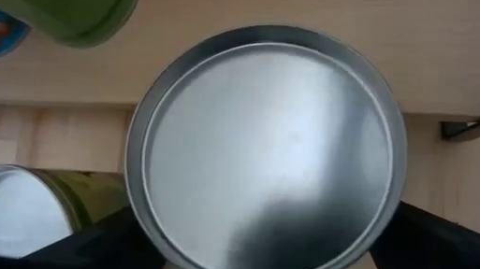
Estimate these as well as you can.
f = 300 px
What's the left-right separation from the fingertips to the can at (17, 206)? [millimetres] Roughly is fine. I'd say 86mm left.
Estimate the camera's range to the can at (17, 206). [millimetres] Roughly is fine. About 100mm from the camera.
